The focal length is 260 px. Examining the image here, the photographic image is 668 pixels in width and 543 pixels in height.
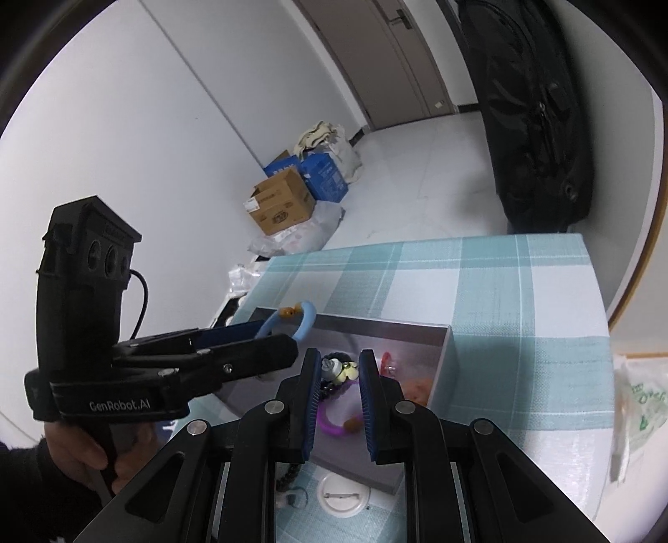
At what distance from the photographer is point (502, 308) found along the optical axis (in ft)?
0.612

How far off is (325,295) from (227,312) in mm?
942

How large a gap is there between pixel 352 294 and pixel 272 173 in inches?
48.35

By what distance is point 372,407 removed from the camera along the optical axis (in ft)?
0.260

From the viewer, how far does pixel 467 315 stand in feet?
0.658

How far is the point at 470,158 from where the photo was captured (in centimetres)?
114.2

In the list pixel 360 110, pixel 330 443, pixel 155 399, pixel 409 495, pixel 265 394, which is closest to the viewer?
pixel 409 495

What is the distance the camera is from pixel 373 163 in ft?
5.258

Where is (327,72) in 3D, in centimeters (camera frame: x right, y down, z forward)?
(-11.4, -194.7, 169.9)

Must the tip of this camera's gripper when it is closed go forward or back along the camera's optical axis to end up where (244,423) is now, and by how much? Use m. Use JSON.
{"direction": "back", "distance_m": 0.061}

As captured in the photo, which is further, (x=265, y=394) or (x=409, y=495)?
(x=265, y=394)

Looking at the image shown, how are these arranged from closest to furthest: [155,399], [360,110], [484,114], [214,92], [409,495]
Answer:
[409,495], [155,399], [484,114], [214,92], [360,110]

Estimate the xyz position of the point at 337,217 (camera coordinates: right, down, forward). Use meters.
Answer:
(-0.017, -0.349, 1.213)

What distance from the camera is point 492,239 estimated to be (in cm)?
23.6

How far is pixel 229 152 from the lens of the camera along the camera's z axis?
1.080 m

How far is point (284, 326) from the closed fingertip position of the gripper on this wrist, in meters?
0.060

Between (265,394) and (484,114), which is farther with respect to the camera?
(484,114)

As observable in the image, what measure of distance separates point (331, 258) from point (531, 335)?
260 mm

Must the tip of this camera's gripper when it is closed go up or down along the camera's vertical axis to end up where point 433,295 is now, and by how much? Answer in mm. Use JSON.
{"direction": "up", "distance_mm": 31}

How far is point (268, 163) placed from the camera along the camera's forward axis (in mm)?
1295

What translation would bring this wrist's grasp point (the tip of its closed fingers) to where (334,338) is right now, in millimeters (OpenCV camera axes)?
(-7, 5, 87)

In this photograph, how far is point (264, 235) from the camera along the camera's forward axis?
1238mm

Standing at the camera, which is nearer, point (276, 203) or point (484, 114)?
point (484, 114)

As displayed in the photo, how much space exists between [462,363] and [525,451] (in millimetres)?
87

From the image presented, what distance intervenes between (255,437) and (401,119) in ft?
8.447

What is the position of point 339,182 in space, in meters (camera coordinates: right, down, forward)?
(-0.006, -0.607, 1.377)

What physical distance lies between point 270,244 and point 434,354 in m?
1.086
